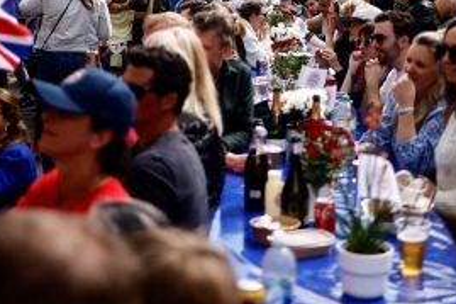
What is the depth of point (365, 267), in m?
3.236
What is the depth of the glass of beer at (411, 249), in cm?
345.9
